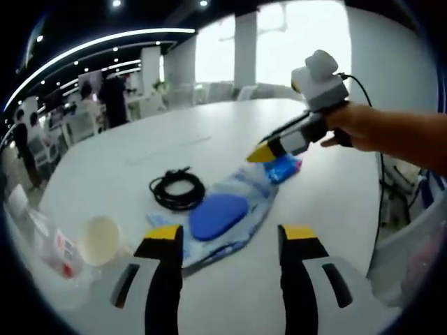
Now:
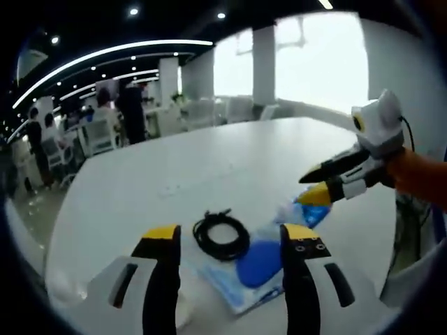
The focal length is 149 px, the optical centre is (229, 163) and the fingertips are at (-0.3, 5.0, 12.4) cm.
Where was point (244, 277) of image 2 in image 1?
[196, 230]
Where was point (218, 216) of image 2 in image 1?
[177, 173]
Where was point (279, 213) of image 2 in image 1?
[239, 170]
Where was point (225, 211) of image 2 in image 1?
[185, 169]
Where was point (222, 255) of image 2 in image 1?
[175, 206]
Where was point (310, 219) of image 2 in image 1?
[273, 176]
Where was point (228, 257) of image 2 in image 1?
[181, 207]
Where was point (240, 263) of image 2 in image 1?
[193, 216]
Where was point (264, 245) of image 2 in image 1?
[218, 198]
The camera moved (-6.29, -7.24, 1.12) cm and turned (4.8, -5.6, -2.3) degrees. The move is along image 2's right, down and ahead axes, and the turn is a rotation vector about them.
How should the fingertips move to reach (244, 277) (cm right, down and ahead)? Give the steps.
Match in image 1: (196, 230)
Lens distortion: too large to triangulate
Depth ~ 18.8 cm
Right of the camera ~ 2.5 cm
Down from the camera ~ 18.4 cm
Offset = (right, down, depth) - fingertips = (2.5, 18.4, 18.8) - (-0.3, 5.0, 12.4) = (2.8, 13.4, 6.4) cm
If I closed now, would that point be between the fingertips? no
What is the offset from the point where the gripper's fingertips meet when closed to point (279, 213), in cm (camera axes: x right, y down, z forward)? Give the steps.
Match in image 1: (239, 170)
Lens distortion: too large to triangulate
Depth ~ 33.3 cm
Right of the camera ~ 12.0 cm
Down from the camera ~ 12.2 cm
Offset = (right, down, depth) - fingertips = (12.0, 12.2, 33.3) - (-0.3, 5.0, 12.4) = (12.3, 7.2, 20.9) cm
If I closed now, would that point be between the fingertips? no
